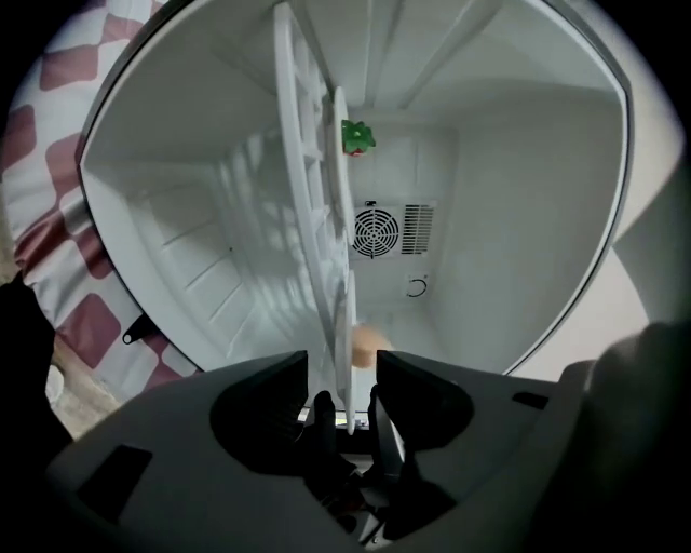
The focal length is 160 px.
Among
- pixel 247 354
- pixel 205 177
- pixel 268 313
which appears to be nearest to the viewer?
pixel 205 177

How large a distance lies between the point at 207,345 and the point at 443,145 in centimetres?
45.6

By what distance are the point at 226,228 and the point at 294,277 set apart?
15.8 centimetres

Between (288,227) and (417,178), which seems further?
(288,227)

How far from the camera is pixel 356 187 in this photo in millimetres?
220

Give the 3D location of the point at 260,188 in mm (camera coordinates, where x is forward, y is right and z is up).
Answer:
(232, -140, 142)

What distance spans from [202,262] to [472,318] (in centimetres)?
39.7

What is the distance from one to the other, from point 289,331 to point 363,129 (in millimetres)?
358

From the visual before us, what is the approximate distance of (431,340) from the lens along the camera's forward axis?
0.881 feet

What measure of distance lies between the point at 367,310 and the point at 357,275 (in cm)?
8.6

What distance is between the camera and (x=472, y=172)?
0.159m

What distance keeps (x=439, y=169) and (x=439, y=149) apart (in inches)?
1.10

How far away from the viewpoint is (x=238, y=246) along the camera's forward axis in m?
0.273

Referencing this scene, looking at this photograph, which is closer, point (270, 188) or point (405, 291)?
point (270, 188)

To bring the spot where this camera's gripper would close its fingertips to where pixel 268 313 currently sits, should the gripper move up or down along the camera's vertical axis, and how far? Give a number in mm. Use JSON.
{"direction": "down", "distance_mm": 38}

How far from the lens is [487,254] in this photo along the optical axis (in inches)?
6.22

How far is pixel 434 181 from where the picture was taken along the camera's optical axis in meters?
0.204

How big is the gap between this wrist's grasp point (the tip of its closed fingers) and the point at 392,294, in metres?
0.236

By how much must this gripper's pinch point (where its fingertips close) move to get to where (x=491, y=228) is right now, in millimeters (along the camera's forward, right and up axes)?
(36, 158, 107)

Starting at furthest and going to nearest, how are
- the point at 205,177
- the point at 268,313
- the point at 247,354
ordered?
the point at 268,313, the point at 247,354, the point at 205,177

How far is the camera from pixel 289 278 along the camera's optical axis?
33.0 centimetres

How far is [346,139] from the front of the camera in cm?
13.6

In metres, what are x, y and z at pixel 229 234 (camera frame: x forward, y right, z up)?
(0.249, -0.206, 0.071)

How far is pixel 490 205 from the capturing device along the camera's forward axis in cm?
14.1

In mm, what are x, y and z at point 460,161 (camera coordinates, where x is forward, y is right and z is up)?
(176, 163, 162)

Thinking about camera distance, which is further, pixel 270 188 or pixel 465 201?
pixel 270 188

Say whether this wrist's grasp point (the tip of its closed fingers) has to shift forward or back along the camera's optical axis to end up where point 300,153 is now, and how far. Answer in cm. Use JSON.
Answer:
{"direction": "back", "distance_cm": 5.1}
